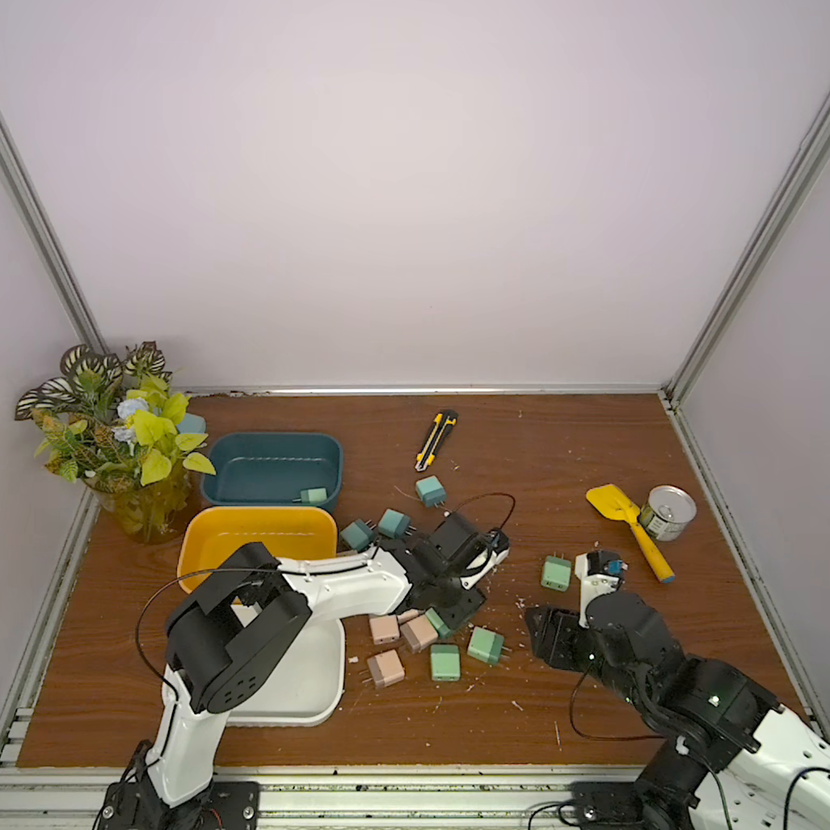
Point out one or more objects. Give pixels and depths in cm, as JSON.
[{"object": "potted green plant", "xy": [113, 427], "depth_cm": 87.0}, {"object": "teal storage bin", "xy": [242, 468], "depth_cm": 110.0}, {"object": "yellow toy shovel", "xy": [605, 499], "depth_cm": 104.8}, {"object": "yellow black utility knife", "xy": [444, 420], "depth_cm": 115.9}, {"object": "silver tin can", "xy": [668, 508], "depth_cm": 97.5}, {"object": "teal plug", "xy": [431, 490], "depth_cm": 104.4}]
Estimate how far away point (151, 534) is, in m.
1.004
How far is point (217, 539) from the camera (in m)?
1.000
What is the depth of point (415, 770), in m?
0.794
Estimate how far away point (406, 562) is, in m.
0.687
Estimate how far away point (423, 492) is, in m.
1.045
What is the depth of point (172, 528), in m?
1.018
